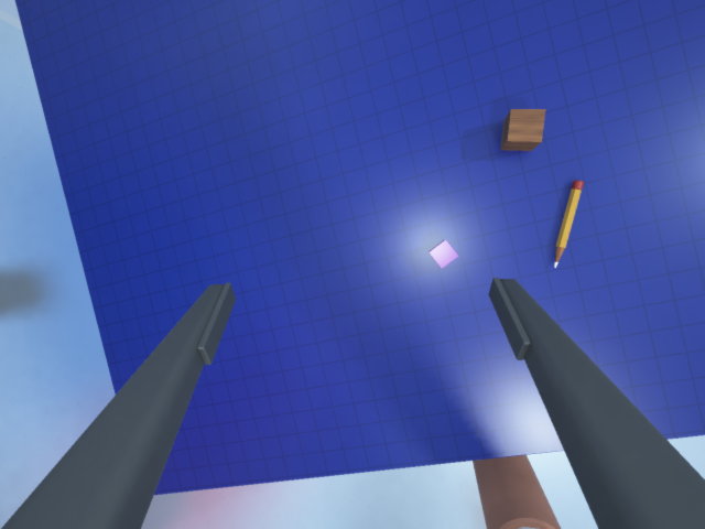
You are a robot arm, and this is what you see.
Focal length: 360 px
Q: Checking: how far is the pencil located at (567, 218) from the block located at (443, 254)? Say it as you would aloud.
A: one hundred forty-four millimetres
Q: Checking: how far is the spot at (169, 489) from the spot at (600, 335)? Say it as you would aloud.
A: six hundred forty-five millimetres
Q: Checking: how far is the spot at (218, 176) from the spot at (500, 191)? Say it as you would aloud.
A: three hundred seventy-four millimetres
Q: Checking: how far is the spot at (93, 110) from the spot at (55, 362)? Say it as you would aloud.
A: one thousand two hundred forty-four millimetres
